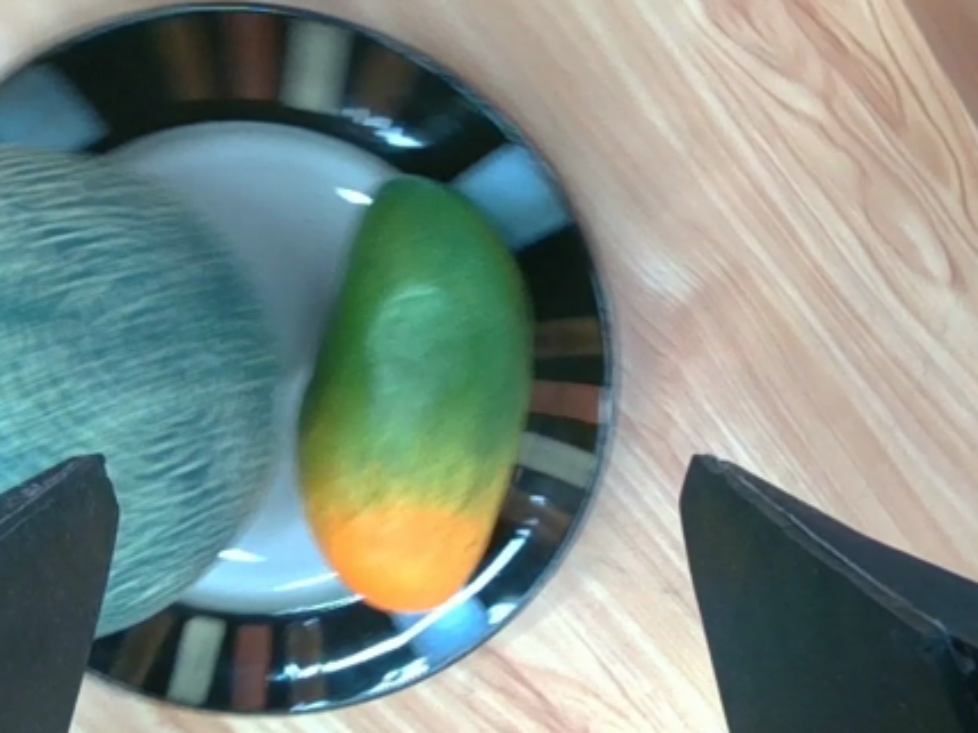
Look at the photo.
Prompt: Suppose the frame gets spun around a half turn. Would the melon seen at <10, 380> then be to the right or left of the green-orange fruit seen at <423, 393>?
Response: right

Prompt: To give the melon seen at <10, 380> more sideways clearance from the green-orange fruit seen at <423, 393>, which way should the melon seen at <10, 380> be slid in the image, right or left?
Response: left

